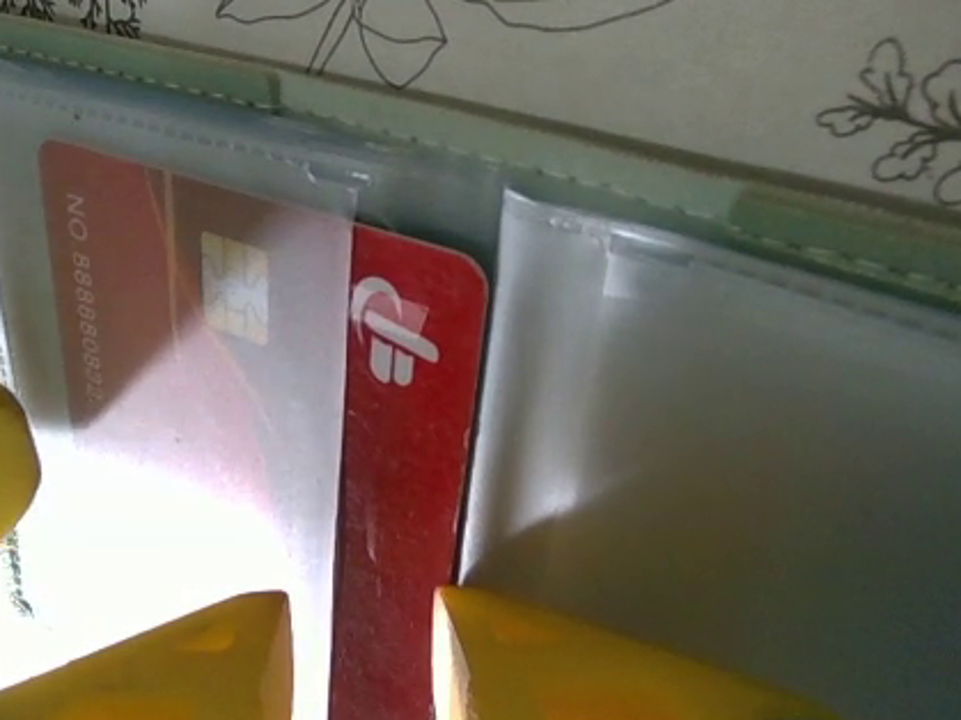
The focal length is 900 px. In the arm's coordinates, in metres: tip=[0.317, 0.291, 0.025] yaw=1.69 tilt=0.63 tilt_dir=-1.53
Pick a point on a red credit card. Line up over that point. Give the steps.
Red credit card: at (404, 498)
Where the gripper would land: (402, 592)
Offset right in the image: about 0.001 m
Offset up in the image: about 0.013 m
Image right, in the arm's axes = (cos(yaw), sin(yaw)) = (cos(1.69), sin(1.69)) = (-0.119, 0.993)
Image up, in the arm's axes = (-sin(yaw), cos(yaw)) = (-0.993, -0.119)
Move = offset right * image right + offset up * image up = 0.001 * (-0.119, 0.993) + 0.013 * (-0.993, -0.119) = (-0.013, -0.001) m
New position = tip + move = (0.317, 0.291) + (-0.013, -0.001) = (0.304, 0.290) m
Length of the move = sqrt((-0.013)^2 + (-0.001)^2) = 0.013 m
Already lined up (within 0.02 m)? 0.013 < 0.02, so yes
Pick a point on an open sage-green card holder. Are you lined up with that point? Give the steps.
Open sage-green card holder: at (645, 166)
Where the gripper would land: (402, 592)
Offset right in the image: about 0.021 m
Offset up in the image: about 0.051 m
Image right, in the arm's axes = (cos(yaw), sin(yaw)) = (cos(1.69), sin(1.69)) = (-0.119, 0.993)
Image up, in the arm's axes = (-sin(yaw), cos(yaw)) = (-0.993, -0.119)
Move = offset right * image right + offset up * image up = 0.021 * (-0.119, 0.993) + 0.051 * (-0.993, -0.119) = (-0.053, 0.015) m
New position = tip + move = (0.317, 0.291) + (-0.053, 0.015) = (0.264, 0.306) m
Length of the move = sqrt((-0.053)^2 + 0.015^2) = 0.055 m
Lined up (within 0.02 m)? 0.055 >= 0.02, so no
